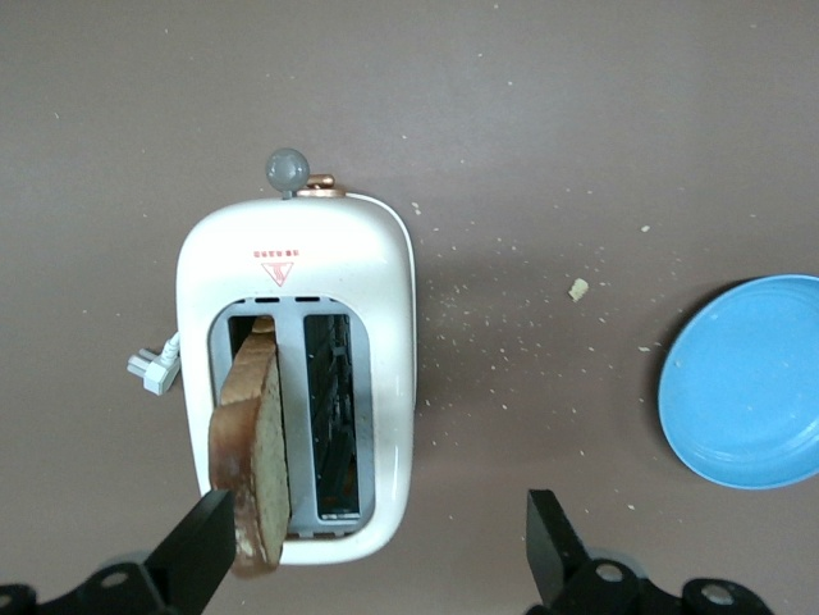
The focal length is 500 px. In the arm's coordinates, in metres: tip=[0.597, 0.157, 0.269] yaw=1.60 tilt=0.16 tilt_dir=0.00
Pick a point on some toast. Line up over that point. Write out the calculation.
Toast: at (252, 449)
Spot straight below the gripper: (396, 372)
Offset right in the image ≈ -0.061 m
Offset up in the image ≈ -0.010 m
Image right, in the arm's axes = (cos(yaw), sin(yaw)) = (cos(1.60), sin(1.60)) = (-0.029, 1.000)
Image up, in the arm's axes = (-sin(yaw), cos(yaw)) = (-1.000, -0.029)
Move = offset right · image right + offset up · image up = -0.061 · (-0.029, 1.000) + (-0.010) · (-1.000, -0.029) = (0.012, -0.061) m
Goal = tip + move = (0.597, 0.157) + (0.012, -0.061) = (0.609, 0.096) m
Length of the move = √(0.012² + (-0.061)²) = 0.062 m
Lined up already (within 0.02 m)? 0.062 ≥ 0.02, so no
